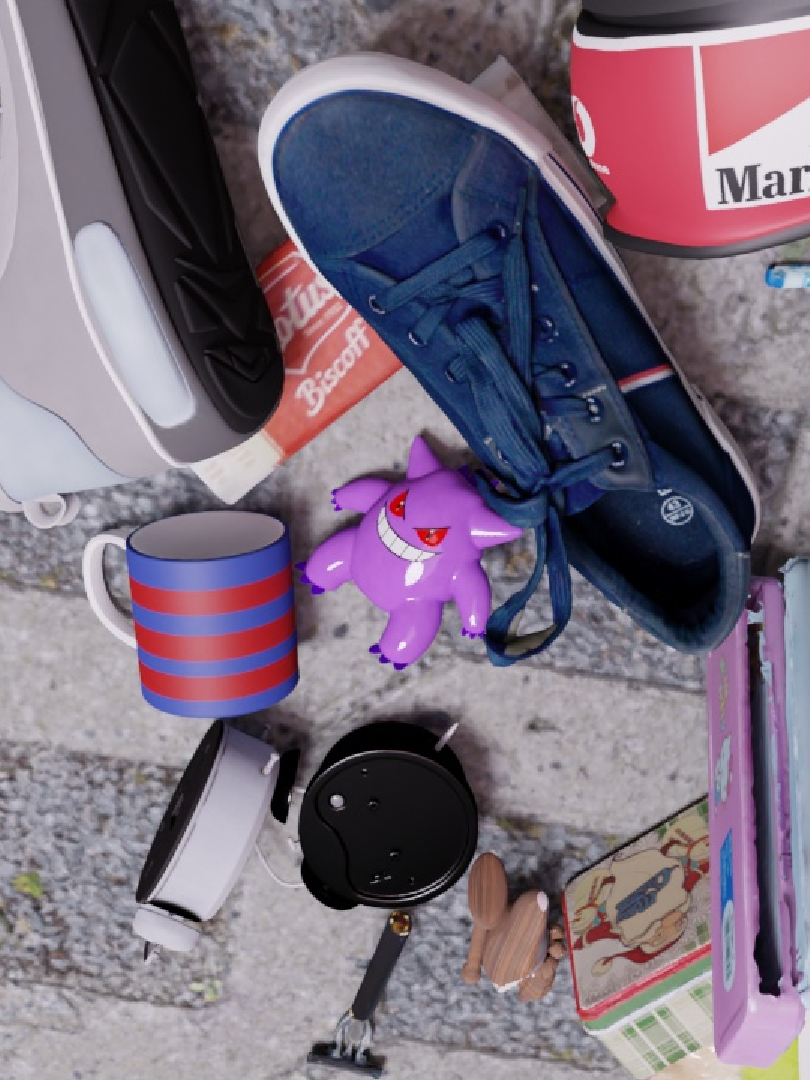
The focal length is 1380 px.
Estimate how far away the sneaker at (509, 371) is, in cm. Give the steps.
Edge pixels: (393, 58), (679, 650)
Physical span across the view ≈ 26.2 cm
Span in pixels = √((679 - 393)² + (650 - 58)²) = 657 px
Depth = focal length · physical span / span in pixels = 1380 · 26.2 / 657 = 55.0 cm
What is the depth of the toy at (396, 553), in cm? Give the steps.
Edge pixels: (333, 489), (486, 632)
Physical span across the view ≈ 9.7 cm
Span in pixels = √((486 - 333)² + (632 - 489)²) = 209 px
Depth = focal length · physical span / span in pixels = 1380 · 9.7 / 209 = 64.0 cm
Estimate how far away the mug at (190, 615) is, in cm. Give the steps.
Edge pixels: (89, 601), (295, 601)
Physical span across the view ≈ 9.8 cm
Span in pixels = 295 - 89 = 206 px
Depth = focal length · physical span / span in pixels = 1380 · 9.8 / 206 = 65.7 cm
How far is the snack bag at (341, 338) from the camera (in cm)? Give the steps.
Edge pixels: (191, 466), (578, 155)
Physical span across the view ≈ 22.0 cm
Span in pixels = √((578 - 191)² + (466 - 155)²) = 496 px
Depth = focal length · physical span / span in pixels = 1380 · 22.0 / 496 = 61.2 cm
